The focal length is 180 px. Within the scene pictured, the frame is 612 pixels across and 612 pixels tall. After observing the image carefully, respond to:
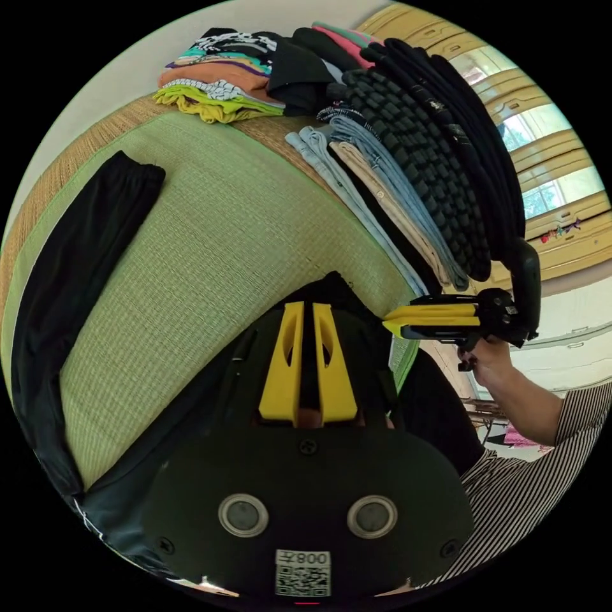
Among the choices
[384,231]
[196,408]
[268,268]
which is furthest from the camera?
[384,231]

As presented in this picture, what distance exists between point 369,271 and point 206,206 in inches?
11.52

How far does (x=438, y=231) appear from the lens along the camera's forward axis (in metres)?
0.255

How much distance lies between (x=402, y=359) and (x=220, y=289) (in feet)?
1.106

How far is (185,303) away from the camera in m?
0.187

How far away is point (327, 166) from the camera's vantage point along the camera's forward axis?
0.290 meters

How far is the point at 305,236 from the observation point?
0.890 feet

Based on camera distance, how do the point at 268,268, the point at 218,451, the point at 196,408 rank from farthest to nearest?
the point at 268,268 → the point at 196,408 → the point at 218,451

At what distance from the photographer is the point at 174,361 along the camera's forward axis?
172mm

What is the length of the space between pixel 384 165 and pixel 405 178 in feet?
0.138

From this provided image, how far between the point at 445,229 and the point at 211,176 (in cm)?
40.3

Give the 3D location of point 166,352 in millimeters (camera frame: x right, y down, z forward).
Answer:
(-171, 49, 169)

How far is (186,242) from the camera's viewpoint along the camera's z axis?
0.193m

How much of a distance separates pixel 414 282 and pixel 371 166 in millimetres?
253

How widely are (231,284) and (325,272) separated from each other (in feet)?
0.462

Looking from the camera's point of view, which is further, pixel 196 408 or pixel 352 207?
pixel 352 207

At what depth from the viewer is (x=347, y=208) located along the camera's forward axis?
0.324 m

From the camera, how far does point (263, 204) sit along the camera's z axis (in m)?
0.247

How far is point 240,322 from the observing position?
214 millimetres

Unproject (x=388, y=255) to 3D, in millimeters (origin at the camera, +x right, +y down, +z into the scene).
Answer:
(163, -115, 346)

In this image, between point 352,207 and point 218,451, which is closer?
point 218,451

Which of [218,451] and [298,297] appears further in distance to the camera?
[298,297]

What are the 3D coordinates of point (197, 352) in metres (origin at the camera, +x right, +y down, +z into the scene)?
(-0.135, 0.049, 0.186)
